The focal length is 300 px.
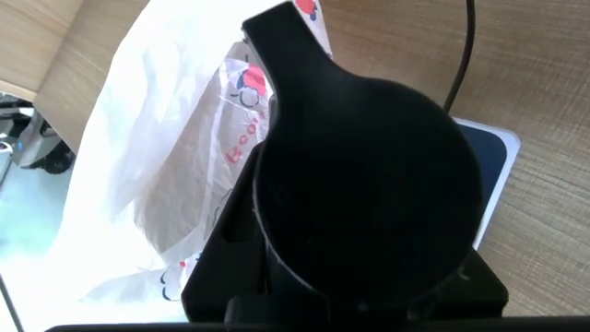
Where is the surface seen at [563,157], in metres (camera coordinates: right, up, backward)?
(0.162, 0.004, -0.176)

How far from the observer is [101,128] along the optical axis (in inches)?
11.98

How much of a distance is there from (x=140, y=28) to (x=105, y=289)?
227 millimetres

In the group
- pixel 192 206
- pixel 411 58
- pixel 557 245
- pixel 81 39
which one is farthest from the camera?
pixel 81 39

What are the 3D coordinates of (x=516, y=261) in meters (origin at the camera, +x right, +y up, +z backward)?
(0.132, -0.058, -0.174)

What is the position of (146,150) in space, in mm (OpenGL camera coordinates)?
(-162, 15, -326)

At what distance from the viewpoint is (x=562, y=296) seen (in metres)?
0.161

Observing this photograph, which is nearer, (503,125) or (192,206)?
(503,125)

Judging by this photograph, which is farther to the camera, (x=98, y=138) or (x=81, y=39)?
(x=81, y=39)

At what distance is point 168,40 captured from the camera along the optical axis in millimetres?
279

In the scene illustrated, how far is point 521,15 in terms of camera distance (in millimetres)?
206

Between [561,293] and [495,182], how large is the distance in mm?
68

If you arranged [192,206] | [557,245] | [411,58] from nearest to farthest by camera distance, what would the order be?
1. [557,245]
2. [411,58]
3. [192,206]

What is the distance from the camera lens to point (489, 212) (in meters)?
0.186

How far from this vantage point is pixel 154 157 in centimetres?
33.1

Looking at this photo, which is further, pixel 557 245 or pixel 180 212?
pixel 180 212

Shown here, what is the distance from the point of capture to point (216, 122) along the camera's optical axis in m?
0.300

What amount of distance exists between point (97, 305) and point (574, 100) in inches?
14.16

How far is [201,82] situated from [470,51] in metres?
0.246

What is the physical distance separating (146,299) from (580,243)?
279mm

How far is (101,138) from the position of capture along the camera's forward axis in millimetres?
308

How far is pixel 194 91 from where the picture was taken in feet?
1.035

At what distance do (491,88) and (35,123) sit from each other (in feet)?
6.375
